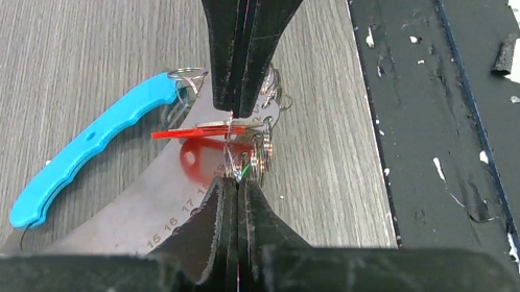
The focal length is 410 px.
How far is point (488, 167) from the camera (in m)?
0.229
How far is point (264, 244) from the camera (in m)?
0.085
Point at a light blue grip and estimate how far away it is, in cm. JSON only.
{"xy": [154, 93], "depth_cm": 23.3}
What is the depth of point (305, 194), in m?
0.226
